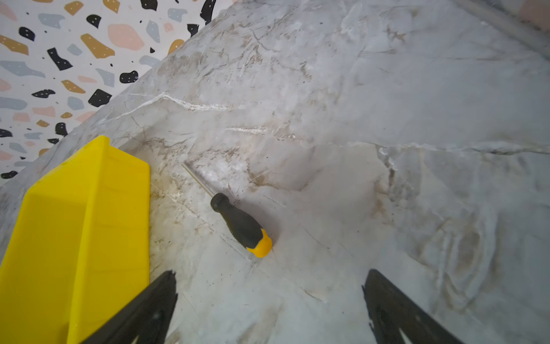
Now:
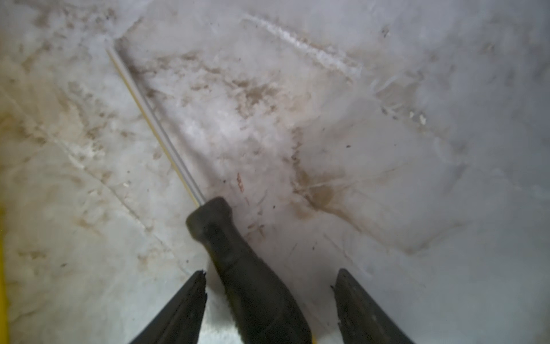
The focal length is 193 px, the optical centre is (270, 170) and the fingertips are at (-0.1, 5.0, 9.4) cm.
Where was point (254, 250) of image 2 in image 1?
[237, 208]
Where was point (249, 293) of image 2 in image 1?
[232, 220]
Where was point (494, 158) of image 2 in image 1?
[326, 138]
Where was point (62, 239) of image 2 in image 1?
[169, 231]
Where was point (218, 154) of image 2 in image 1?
[221, 179]
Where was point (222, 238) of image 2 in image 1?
[222, 204]
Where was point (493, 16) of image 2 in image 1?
[311, 91]
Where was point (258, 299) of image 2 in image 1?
[235, 221]
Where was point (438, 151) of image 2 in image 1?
[302, 145]
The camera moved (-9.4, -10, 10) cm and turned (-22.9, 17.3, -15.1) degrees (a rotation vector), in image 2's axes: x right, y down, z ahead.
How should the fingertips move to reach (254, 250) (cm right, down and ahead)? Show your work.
In image 1: (237, 208)
Lens distortion: small
With the camera's turn undone = (237, 208) rotated by (22.9, -17.3, 15.1) degrees = (171, 110)
Parallax in y = 110 - 250 = -140 px
Pixels from centre = 110 - 170 = -60 px
Depth = (focal length * move down - pixels from centre * move ahead) / parallax = (193 * (-10) - (-60) * 10) / (-140) = (-1930 - (-600)) / (-140) = -1330 / (-140) = 9.5 cm
Right of the camera ≈ -0.8 cm
Down from the camera ≈ 3.7 cm
From the fingertips = (right, down, depth) - fingertips = (-0.8, 3.7, 9.5) - (-0.1, 5.0, 9.4) = (-0.7, -1.3, 0.1) cm
Between the fingers? maybe
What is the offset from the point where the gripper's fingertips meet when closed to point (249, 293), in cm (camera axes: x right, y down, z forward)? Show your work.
In image 1: (232, 220)
Lens distortion: small
With the camera's turn undone = (232, 220) rotated by (22.9, -17.3, 15.1) degrees = (164, 122)
Parallax in y = 122 - 293 = -171 px
Pixels from centre = 122 - 170 = -48 px
Depth = (focal length * move down - pixels from centre * move ahead) / parallax = (193 * (-10) - (-48) * 10) / (-171) = (-1930 - (-480)) / (-171) = -1450 / (-171) = 8.5 cm
Right of the camera ≈ -0.9 cm
Down from the camera ≈ 5.1 cm
From the fingertips = (right, down, depth) - fingertips = (-0.9, 5.1, 8.5) - (-0.1, 5.0, 9.4) = (-0.8, 0.1, -0.9) cm
Between the fingers? yes
